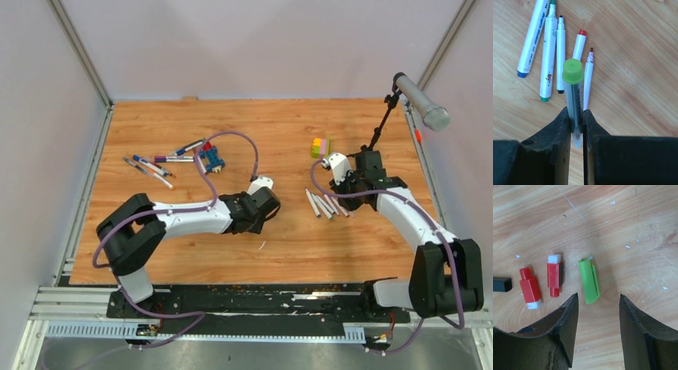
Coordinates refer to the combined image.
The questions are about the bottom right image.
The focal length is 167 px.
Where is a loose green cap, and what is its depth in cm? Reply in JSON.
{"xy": [589, 281], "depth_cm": 15.5}
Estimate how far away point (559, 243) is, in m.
0.157
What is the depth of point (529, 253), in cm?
16.1
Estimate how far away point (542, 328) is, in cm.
7.6
